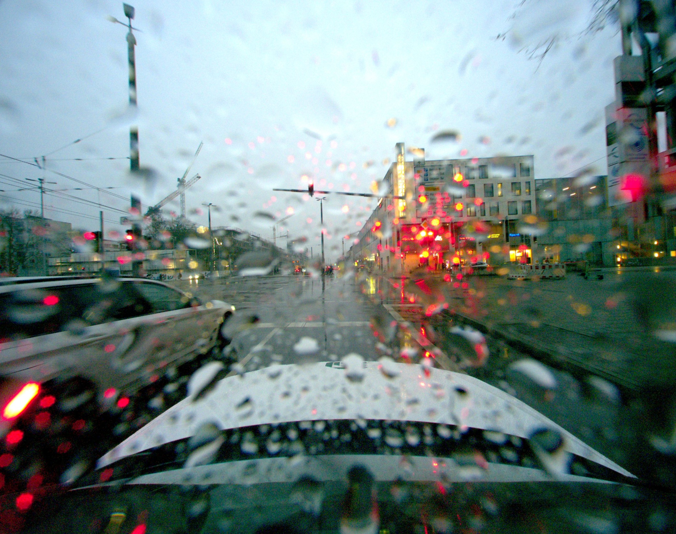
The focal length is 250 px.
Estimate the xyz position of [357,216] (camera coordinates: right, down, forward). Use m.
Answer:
(3.40, -11.28, 59.14)

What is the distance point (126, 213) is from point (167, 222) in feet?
5.79

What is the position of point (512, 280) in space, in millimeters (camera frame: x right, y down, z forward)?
(12551, 1076, 18683)

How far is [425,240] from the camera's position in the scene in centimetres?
4748

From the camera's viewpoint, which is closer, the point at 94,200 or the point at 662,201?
the point at 662,201

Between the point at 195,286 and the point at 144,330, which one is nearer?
the point at 144,330

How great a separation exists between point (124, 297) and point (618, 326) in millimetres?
8393

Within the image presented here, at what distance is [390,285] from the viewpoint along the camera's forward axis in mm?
59072

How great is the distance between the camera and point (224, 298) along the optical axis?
16.0ft

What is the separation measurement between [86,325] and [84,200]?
1428 cm

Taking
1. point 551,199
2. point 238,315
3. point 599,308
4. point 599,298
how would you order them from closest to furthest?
point 238,315
point 599,308
point 599,298
point 551,199

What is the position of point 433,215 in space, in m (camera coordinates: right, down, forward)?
(4.82, -2.64, 13.49)

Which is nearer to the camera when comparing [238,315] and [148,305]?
[148,305]

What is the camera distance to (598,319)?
5827 millimetres

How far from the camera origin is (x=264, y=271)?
79949 millimetres

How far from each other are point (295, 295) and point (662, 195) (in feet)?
128

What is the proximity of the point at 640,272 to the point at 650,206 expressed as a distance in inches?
646

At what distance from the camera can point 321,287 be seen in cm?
4300

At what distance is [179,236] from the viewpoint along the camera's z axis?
14.2 metres

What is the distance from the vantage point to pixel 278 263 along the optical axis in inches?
1645

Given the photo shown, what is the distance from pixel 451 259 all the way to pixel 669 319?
4438cm

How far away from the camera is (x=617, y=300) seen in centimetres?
796

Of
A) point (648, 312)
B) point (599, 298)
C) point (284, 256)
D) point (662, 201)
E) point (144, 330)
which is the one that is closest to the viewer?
point (144, 330)
